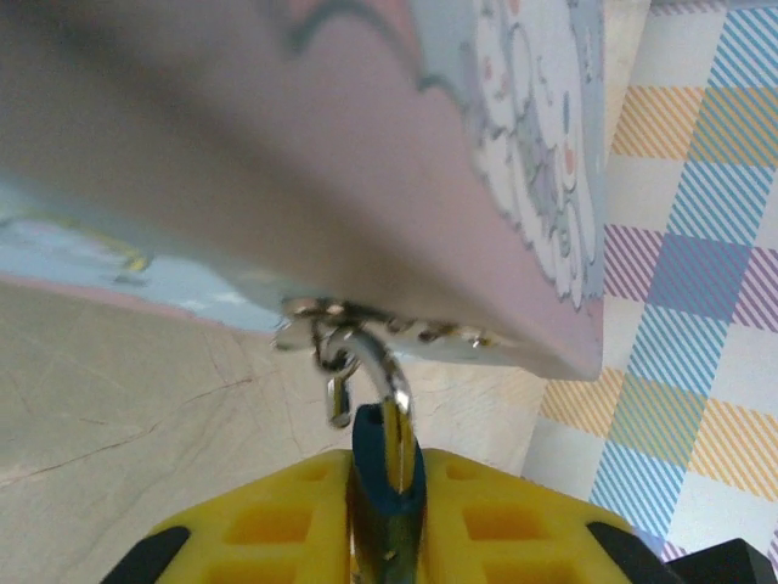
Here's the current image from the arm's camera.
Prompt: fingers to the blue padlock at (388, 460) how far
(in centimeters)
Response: 1.9 centimeters

